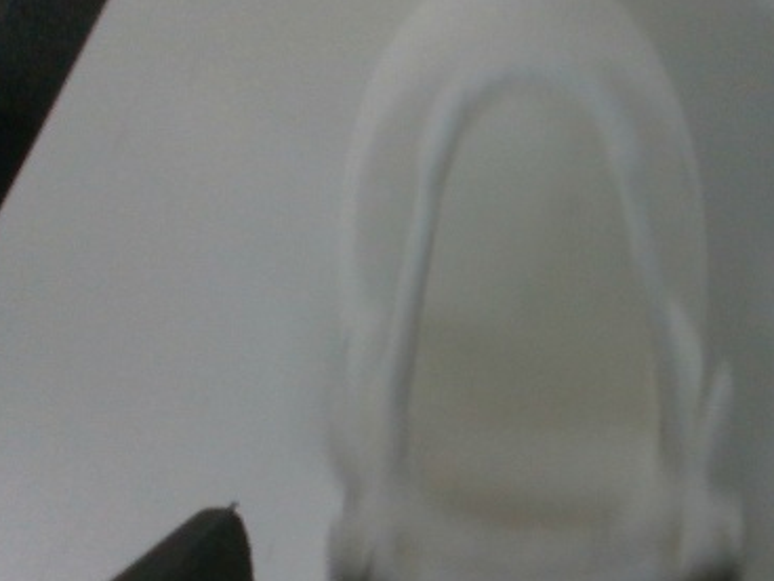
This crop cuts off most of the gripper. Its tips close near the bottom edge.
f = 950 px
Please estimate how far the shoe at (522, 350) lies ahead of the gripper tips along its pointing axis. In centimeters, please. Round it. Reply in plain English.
In the gripper's forward direction, the gap from the tips to the shoe at (522, 350) measures 4cm.
